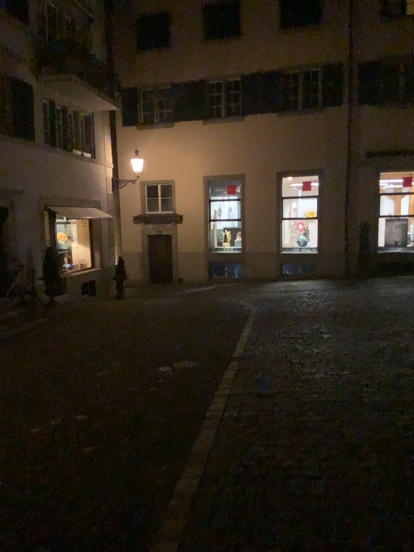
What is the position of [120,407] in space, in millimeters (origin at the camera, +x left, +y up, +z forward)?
(803, -1294, 4309)

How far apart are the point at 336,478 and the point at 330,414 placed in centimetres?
112

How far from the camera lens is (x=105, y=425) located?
155 inches

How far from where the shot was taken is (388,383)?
15.5 feet

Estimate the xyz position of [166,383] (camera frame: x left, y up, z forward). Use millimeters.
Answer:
(436, -1238, 4980)

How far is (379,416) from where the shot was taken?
394 centimetres

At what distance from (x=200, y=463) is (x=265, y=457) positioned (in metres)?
0.47

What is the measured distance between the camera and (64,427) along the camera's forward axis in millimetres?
3871

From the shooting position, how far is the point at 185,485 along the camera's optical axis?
2.95m

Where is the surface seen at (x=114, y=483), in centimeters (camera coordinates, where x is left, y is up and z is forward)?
(60, -139, 299)

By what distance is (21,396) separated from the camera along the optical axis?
4.50m

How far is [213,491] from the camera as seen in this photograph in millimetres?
2855

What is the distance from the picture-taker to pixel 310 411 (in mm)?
4098

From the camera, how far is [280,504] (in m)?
2.68
